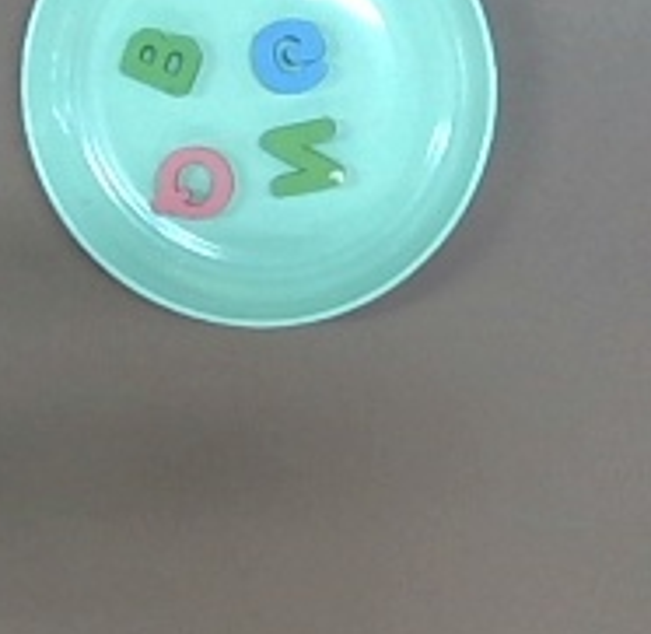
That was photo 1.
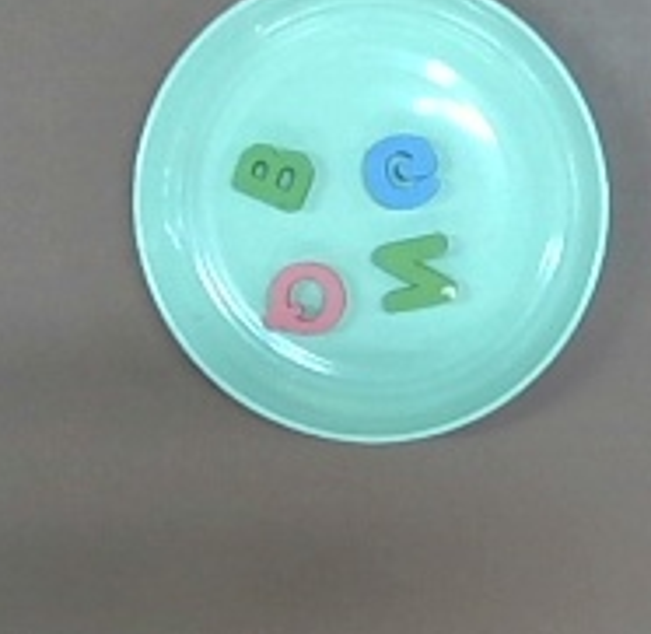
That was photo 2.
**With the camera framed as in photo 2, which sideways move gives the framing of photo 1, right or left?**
Right

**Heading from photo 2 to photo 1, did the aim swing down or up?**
Down

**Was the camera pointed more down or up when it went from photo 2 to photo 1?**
Down

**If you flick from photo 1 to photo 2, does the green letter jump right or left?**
Right

